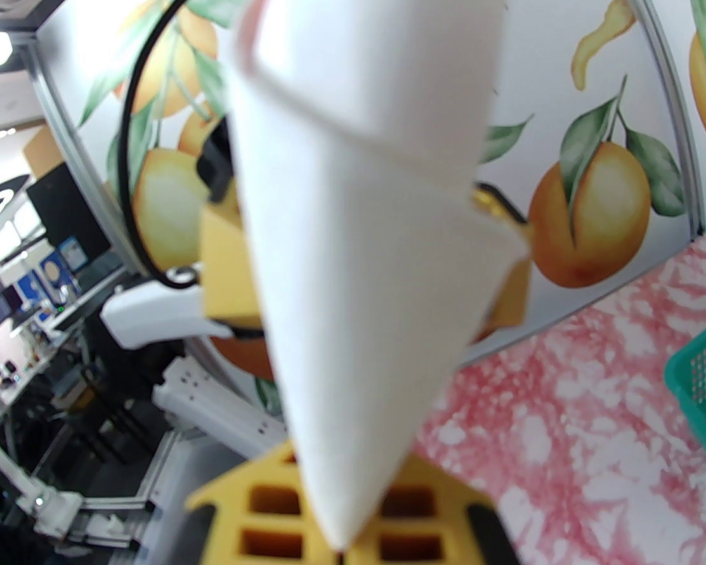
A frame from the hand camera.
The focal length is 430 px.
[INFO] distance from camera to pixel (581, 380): 21.0 inches
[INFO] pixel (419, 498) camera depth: 2.8 inches
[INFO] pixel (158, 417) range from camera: 110.4 inches
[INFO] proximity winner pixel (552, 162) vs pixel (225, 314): pixel (225, 314)
